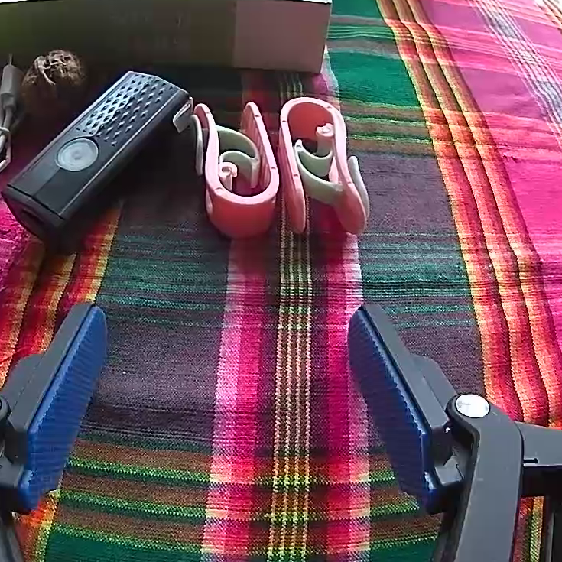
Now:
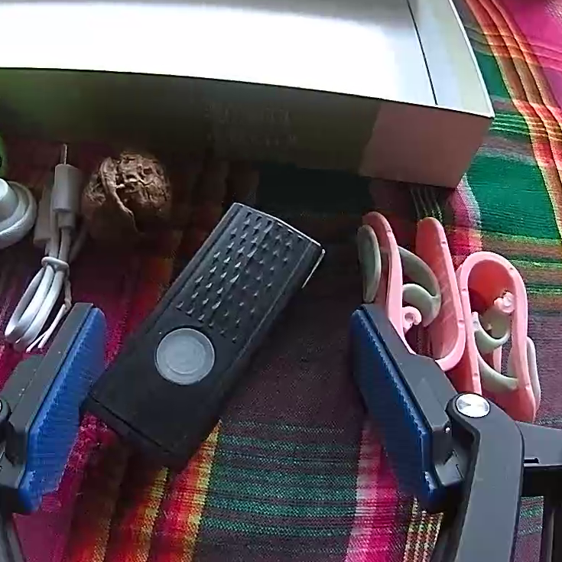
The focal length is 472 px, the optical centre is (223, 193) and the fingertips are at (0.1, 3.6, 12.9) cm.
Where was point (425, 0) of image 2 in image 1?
out of view
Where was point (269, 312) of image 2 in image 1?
[142, 128]
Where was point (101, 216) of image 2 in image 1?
[34, 93]
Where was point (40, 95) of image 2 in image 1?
out of view
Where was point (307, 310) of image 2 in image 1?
[186, 151]
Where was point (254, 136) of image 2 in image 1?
[150, 41]
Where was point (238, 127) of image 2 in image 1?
[139, 35]
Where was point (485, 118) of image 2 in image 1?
[323, 5]
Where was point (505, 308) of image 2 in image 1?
[324, 133]
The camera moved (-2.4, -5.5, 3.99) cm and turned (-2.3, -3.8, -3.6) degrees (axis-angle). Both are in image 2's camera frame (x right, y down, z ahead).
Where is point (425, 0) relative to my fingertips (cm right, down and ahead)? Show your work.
Same point in image 1: out of view, so can't triangulate
Estimated depth ≈ 19.4 cm
Right of the camera ≈ 9.5 cm
Down from the camera ≈ -9.1 cm
Offset = (right, down, depth) - fingertips = (9.5, -9.1, 19.4) - (0.1, 3.6, 12.9) = (9.4, -12.7, 6.5) cm
Between the fingers? no
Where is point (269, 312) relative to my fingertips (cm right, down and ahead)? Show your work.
Same point in image 1: (142, 128)
Lens distortion: small
Corrected for the turn = (142, 128) rotated by (2.3, 3.8, 3.6) degrees = (178, 105)
Disparity in y = 105 - 312 = -207 px
Pixels from centre = 105 - 193 = -88 px
Depth = (focal length * move down - pixels from centre * move ahead) / disparity = (472 * (-5.5) - (-88) * 3.99) / (-207) = (-2596 - (-351.12)) / (-207) = -2244.88 / (-207) = 10.8 cm
Right of the camera = (x - centre x) * depth / focal length = (269 - 223) * 10.8 / 472 = 1.1 cm
Down from the camera = (y - centre y) * depth / focal length = (312 - 193) * 10.8 / 472 = 2.7 cm
Offset = (right, down, depth) - fingertips = (1.1, 2.7, 10.8) - (0.1, 3.6, 12.9) = (1.0, -0.9, -2.1) cm
Between the fingers? maybe
